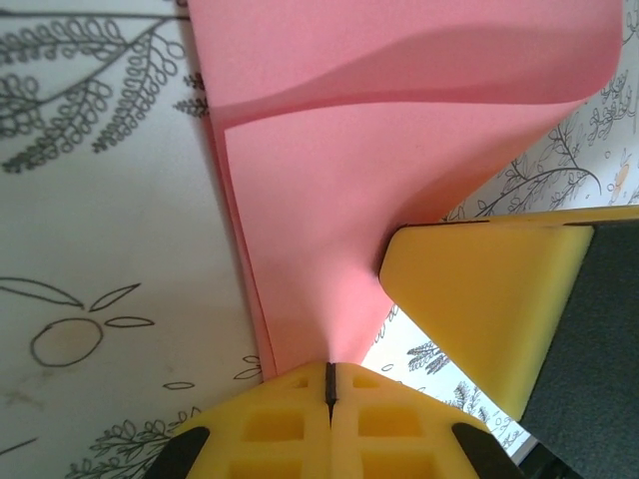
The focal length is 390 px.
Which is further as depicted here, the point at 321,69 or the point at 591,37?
the point at 591,37

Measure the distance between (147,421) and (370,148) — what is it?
0.066 metres

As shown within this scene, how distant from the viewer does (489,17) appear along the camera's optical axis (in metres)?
0.087

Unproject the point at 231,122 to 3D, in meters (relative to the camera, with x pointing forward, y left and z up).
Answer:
(0.058, 0.014, 0.018)

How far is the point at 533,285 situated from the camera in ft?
0.192

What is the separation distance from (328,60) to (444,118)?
0.035m

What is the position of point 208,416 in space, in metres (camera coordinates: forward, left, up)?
(0.066, 0.020, -0.030)

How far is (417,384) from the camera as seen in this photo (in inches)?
5.14

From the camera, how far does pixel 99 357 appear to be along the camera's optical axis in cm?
5.9

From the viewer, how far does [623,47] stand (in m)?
0.139

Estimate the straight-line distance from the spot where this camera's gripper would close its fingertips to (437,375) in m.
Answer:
0.061

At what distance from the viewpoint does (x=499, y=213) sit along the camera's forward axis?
12.4 cm

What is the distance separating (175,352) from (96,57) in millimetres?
46

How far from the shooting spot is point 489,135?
0.103 metres

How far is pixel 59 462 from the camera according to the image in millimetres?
61

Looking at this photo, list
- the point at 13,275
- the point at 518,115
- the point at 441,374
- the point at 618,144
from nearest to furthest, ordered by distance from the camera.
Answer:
the point at 13,275 < the point at 518,115 < the point at 441,374 < the point at 618,144

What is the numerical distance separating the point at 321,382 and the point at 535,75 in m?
0.100

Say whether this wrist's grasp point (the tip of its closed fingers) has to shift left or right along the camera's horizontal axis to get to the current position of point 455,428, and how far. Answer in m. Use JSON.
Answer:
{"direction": "right", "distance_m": 0.019}

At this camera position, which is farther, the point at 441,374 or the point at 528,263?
the point at 441,374

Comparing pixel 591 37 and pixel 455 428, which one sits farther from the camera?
pixel 591 37

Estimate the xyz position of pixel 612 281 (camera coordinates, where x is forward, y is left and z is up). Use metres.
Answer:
(0.052, -0.039, -0.006)

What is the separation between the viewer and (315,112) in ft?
0.220

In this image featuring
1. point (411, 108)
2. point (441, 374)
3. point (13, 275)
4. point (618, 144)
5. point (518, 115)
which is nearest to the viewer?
point (13, 275)

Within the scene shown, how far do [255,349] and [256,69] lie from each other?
0.052 m

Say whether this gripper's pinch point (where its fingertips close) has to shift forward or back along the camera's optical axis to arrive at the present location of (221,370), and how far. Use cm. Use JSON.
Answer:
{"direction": "back", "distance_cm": 1.9}

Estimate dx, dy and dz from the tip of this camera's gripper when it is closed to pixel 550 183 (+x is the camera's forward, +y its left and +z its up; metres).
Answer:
(0.048, -0.082, 0.055)

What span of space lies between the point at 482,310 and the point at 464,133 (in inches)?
1.93
